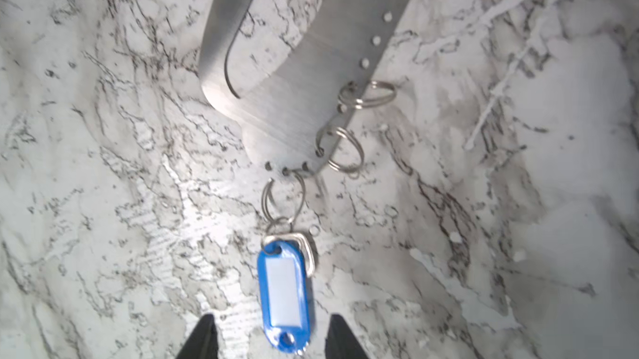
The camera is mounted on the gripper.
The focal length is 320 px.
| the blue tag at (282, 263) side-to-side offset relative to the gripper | right 0.6 cm |
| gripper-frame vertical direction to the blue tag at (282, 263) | down |
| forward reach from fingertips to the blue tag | 4.7 cm |
